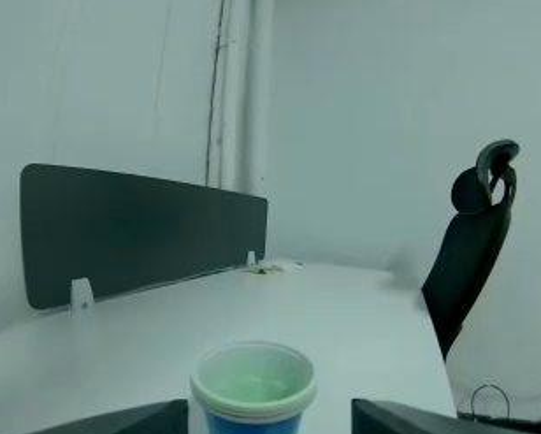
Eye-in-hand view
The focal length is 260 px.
Question: Now determine: the spot at (197, 146) or the spot at (234, 297), which is farther from the camera?
Answer: the spot at (197, 146)

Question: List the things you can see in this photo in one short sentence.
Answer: There is a white table with a dark divider panel, a cup, a black office chair, pipes along the wall and the tips of a gripper.

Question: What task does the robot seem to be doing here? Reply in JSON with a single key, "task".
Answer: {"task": "picking up or placing a cup on a table"}

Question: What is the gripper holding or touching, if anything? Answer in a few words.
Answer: Nothing clearly; a cup is between its open fingers.

Question: Tell me how far into the scene the spot at (462, 64) sits, measured from the camera.
Answer: 937 mm

Question: For my depth test, please say which of the white bench seen at (313, 303) and the spot at (396, 260) is the farther object.
Answer: the spot at (396, 260)

Question: What's the camera depth reading for the spot at (288, 215)?
Answer: 1164 mm

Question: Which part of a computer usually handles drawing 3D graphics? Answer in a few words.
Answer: The graphics card (GPU).

